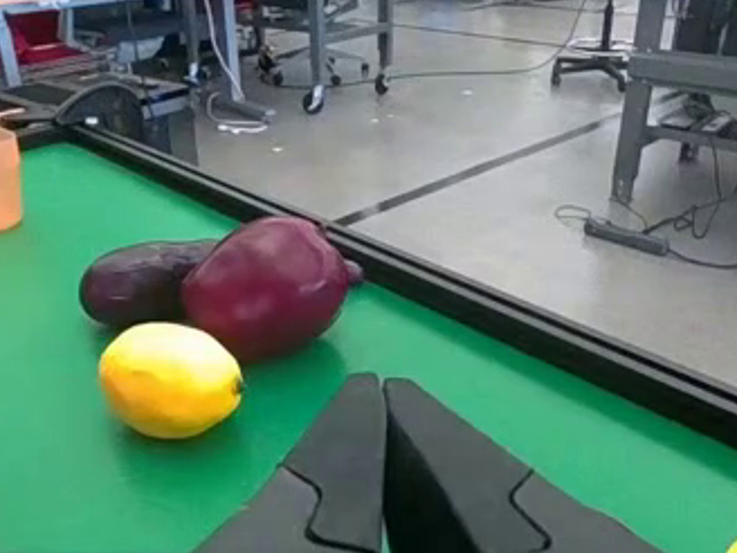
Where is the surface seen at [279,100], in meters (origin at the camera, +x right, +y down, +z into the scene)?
(-0.492, -0.962, 3.958)

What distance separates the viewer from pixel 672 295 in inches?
82.56

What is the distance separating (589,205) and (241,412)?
97.88 inches

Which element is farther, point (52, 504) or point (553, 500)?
point (52, 504)

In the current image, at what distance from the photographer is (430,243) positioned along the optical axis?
2394 mm

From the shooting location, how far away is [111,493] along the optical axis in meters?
0.295

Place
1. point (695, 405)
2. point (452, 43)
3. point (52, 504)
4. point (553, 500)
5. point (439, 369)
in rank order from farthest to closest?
point (452, 43), point (439, 369), point (695, 405), point (52, 504), point (553, 500)

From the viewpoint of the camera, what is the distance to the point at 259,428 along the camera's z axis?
33.4 cm

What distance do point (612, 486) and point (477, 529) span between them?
0.264 metres

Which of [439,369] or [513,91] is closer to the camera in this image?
[439,369]

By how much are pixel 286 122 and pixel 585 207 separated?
1604 millimetres

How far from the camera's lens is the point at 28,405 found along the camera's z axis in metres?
0.347

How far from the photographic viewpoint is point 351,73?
4.134 metres

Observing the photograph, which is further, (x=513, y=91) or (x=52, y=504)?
(x=513, y=91)

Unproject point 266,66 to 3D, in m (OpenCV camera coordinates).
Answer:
(-0.599, -1.216, 4.189)

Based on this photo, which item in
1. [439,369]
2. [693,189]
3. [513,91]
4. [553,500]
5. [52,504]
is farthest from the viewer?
[513,91]

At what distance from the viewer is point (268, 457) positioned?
1.039 feet

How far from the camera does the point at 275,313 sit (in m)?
0.355

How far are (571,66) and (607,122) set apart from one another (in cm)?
66.2

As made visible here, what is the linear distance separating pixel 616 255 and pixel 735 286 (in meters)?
0.340

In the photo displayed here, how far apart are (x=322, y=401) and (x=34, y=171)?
442 mm

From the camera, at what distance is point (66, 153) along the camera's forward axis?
0.700 meters

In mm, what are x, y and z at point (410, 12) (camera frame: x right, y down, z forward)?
(278, -1829, 5082)
